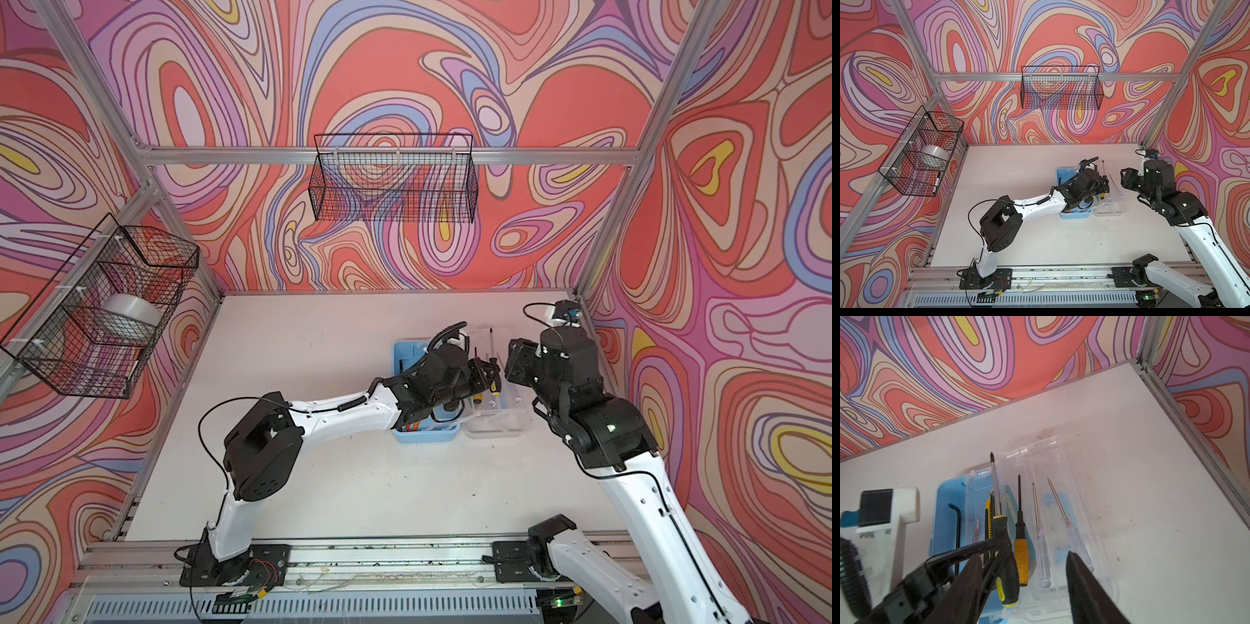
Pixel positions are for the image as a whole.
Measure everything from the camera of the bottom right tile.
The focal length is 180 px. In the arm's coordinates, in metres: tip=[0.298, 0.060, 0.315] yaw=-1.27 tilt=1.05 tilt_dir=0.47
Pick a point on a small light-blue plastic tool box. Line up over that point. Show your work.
Small light-blue plastic tool box: pixel (945, 499)
Where the gripper would land: (1066, 575)
Offset right in the image ~ -0.264 m
Offset up in the image ~ 0.151 m
Image right, in the arm's axes = (cos(yaw), sin(yaw)) = (cos(-1.27), sin(-1.27)) = (0.296, -0.955)
Image up, in the arm's axes = (-sin(yaw), cos(yaw)) = (0.955, 0.296)
Move = offset right * image right + offset up * image up = -0.264 * (0.296, -0.955) + 0.151 * (0.955, 0.296) = (0.066, 0.297) m
New position = tip + move = (0.298, 0.060) + (0.066, 0.297) = (0.364, 0.357) m
Distance to move = sqrt(0.066**2 + 0.297**2) = 0.304 m
Lined up already (within 0.02 m)? 0.304 >= 0.02, so no
